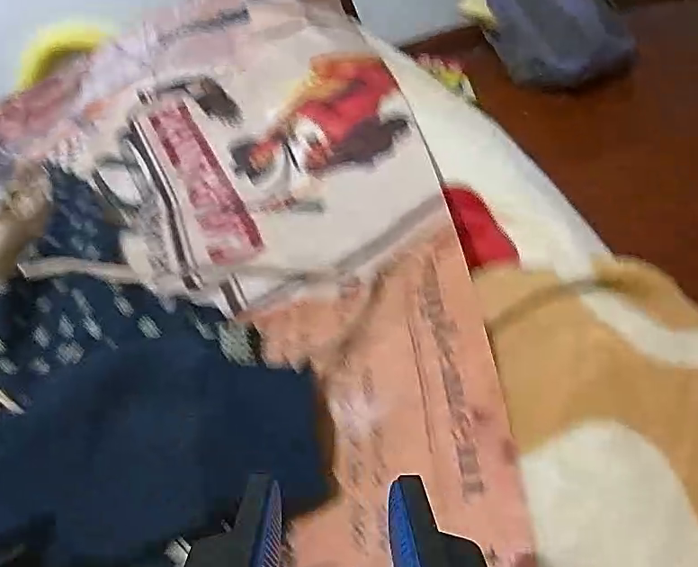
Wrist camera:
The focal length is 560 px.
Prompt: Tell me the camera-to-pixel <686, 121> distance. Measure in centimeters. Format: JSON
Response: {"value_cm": 102.1}

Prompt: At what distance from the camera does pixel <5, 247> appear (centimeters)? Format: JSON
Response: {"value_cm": 38.3}

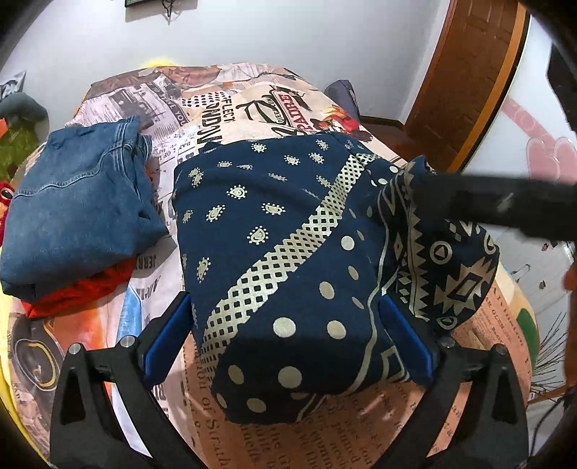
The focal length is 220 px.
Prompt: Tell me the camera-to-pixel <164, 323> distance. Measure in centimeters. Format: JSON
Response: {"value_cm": 7.5}

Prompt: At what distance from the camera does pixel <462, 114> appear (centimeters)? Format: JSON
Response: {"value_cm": 112.8}

